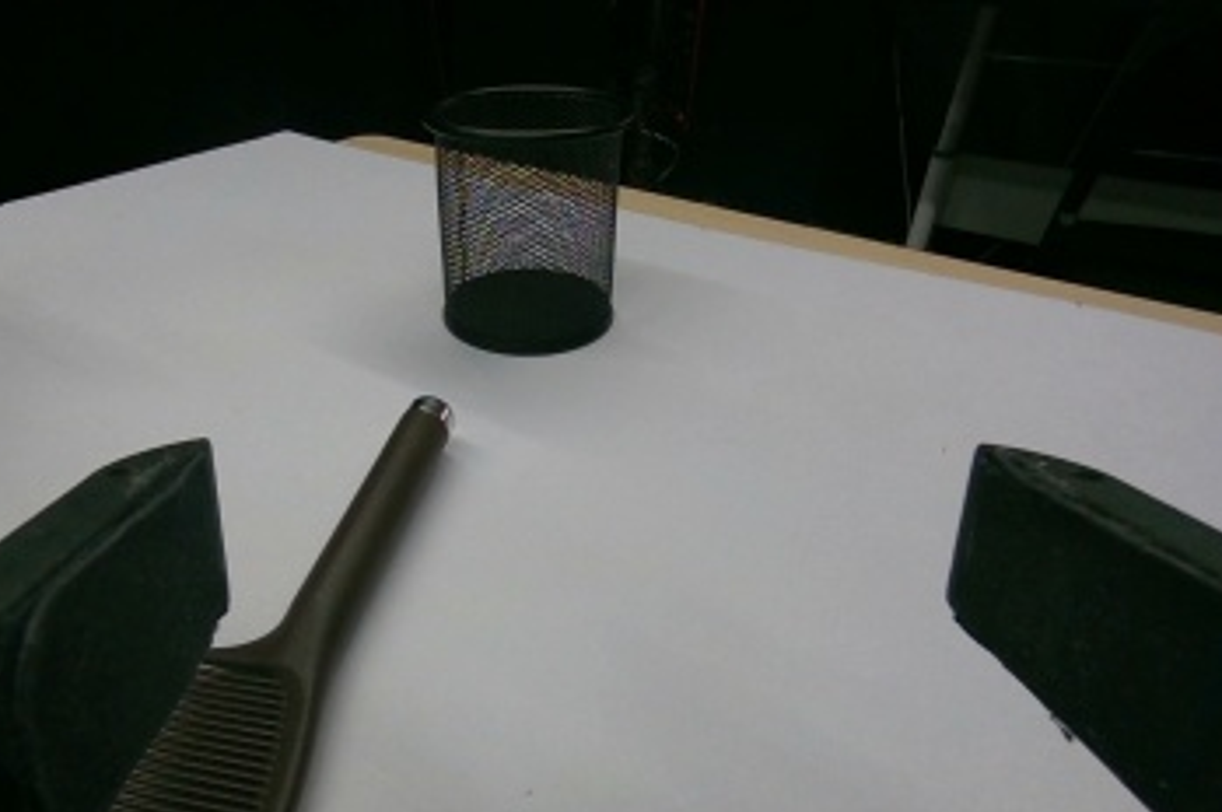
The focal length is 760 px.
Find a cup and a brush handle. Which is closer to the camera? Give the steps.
Cup: pixel (526, 138), depth ≈ 28.8 cm
Brush handle: pixel (330, 600), depth ≈ 20.9 cm
Depths: 20.9 < 28.8
Closer: brush handle
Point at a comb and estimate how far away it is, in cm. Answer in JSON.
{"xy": [211, 789], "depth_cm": 16.5}
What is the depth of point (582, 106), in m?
0.345
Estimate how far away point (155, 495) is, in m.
0.070
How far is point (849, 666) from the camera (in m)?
0.205
